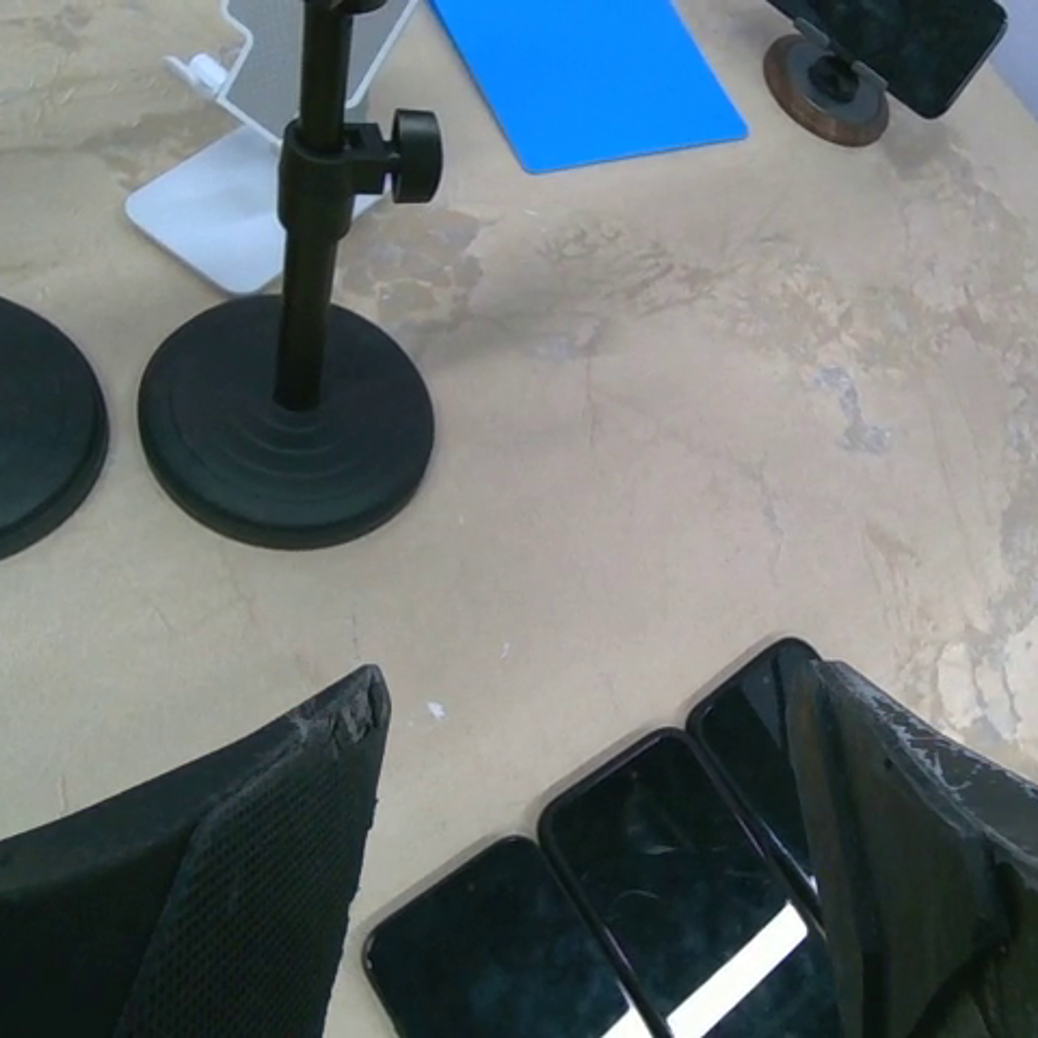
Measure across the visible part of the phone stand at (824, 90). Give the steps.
True size ≈ 9.2 cm
Edges: (765, 51), (882, 129)
Apparent size = √((882 − 765)² + (129 − 51)²) = 141 px
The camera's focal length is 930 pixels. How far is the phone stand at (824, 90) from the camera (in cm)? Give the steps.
Distance from the camera = focal length × true size ÷ apparent size = 930 × 9.2 ÷ 141 = 60.7 cm
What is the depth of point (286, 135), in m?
0.26
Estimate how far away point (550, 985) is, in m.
0.32
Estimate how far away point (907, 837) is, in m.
0.10
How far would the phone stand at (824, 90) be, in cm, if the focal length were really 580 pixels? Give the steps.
Distance from the camera = focal length × true size ÷ apparent size = 580 × 9.2 ÷ 141 = 37.8 cm
